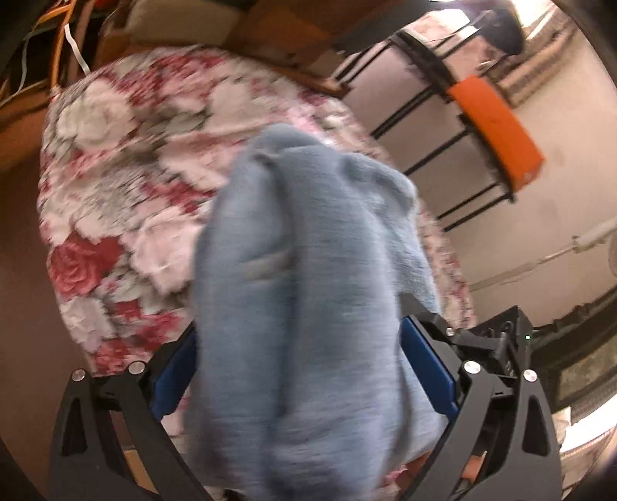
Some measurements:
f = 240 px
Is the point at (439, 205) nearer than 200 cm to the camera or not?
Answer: Yes
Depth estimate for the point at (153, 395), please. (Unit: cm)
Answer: 5.7 cm
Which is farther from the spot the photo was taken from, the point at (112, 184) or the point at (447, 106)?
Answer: The point at (447, 106)
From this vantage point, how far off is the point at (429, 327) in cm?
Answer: 13.2 cm
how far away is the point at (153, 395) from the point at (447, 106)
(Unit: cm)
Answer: 116.9 cm
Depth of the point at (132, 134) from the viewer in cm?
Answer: 16.3 cm
